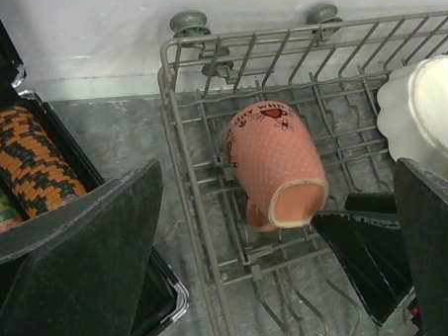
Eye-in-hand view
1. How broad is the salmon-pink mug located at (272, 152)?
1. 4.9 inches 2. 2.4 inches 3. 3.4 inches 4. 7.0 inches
2
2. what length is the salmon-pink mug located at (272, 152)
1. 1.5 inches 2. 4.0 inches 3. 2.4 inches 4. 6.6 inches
2
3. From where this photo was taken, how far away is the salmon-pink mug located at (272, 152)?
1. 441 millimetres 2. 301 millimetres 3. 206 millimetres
2
